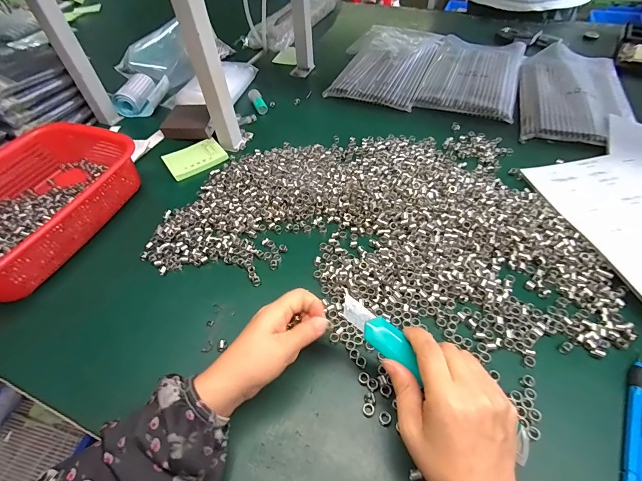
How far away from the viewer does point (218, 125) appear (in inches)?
23.06

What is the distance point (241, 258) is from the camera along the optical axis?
1.444ft

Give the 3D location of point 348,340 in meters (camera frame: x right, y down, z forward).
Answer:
(0.030, 0.107, 0.360)

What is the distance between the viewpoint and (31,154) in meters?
0.54

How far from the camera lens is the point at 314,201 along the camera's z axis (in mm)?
485

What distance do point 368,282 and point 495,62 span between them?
654mm

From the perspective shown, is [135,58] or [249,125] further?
[135,58]

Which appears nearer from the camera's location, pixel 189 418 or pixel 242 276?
pixel 189 418

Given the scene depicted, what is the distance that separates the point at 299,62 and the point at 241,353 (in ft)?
2.40

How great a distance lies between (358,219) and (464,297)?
0.17 m

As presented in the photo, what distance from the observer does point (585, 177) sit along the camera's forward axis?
500 millimetres

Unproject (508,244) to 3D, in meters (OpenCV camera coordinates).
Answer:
(0.238, 0.005, 0.428)

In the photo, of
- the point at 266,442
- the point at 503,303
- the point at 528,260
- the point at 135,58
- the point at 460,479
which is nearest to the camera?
the point at 460,479

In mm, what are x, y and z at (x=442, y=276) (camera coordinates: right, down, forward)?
(146, 44, 405)

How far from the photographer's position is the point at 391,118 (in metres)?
0.66

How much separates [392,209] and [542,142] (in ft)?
1.15

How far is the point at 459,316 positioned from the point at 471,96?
49.3cm

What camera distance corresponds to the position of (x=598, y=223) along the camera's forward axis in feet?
1.43

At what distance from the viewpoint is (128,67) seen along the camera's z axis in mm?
857

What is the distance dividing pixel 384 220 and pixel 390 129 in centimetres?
26.8

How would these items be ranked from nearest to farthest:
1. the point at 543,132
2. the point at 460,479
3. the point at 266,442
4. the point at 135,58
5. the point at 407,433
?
the point at 460,479 < the point at 407,433 < the point at 266,442 < the point at 543,132 < the point at 135,58

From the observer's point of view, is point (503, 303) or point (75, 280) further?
point (75, 280)

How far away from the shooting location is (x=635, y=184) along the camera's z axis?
0.48 metres
